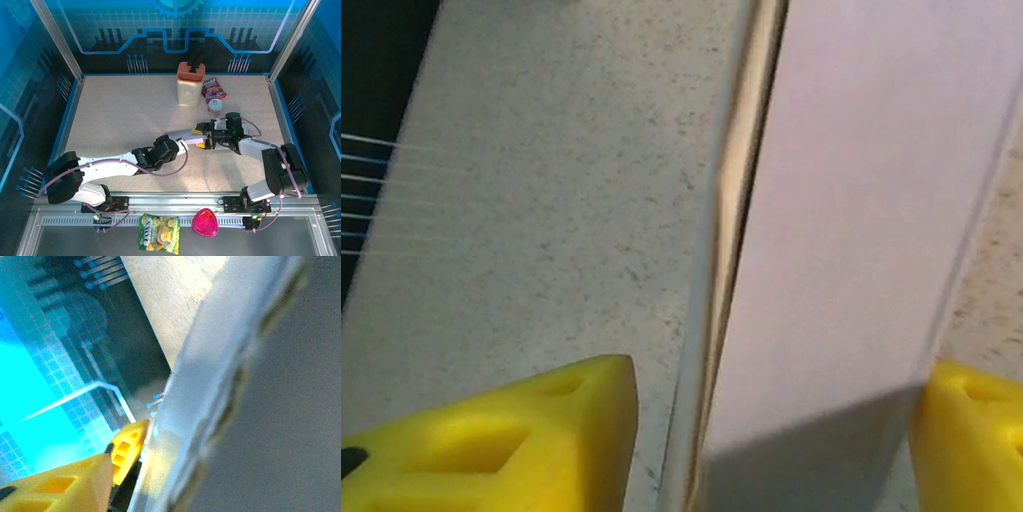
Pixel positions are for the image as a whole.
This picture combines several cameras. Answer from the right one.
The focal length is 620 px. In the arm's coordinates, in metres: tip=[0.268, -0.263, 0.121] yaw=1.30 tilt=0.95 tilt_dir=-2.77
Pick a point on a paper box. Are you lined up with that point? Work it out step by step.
Paper box: at (890, 150)
Spot straight below the gripper: (770, 391)
Error right in the picture: about 0.029 m
Error up in the picture: about 0.030 m
Picture right, in the arm's axes = (cos(yaw), sin(yaw)) = (cos(1.30), sin(1.30)) = (0.267, 0.964)
Picture up, in the arm's axes = (-sin(yaw), cos(yaw)) = (-0.964, 0.267)
Move = error right * picture right + error up * picture up = 0.029 * (0.267, 0.964) + 0.030 * (-0.964, 0.267) = (-0.021, 0.036) m
New position = tip + move = (0.268, -0.263) + (-0.021, 0.036) = (0.247, -0.227) m
Distance to move = sqrt((-0.021)^2 + 0.036^2) = 0.042 m
Lined up (within 0.02 m)? 0.042 >= 0.02, so no
